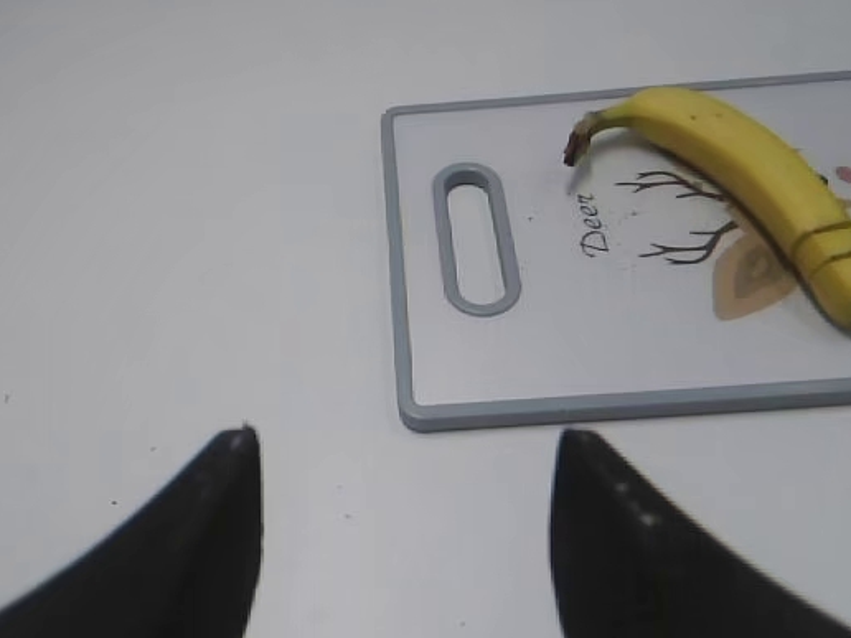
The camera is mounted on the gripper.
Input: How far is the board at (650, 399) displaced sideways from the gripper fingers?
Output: right 11.5 centimetres
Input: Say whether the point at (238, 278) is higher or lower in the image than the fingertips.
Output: higher
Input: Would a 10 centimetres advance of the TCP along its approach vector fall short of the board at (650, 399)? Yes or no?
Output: yes
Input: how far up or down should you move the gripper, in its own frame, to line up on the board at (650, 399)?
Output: down 11.1 centimetres
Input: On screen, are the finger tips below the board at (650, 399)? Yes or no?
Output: yes
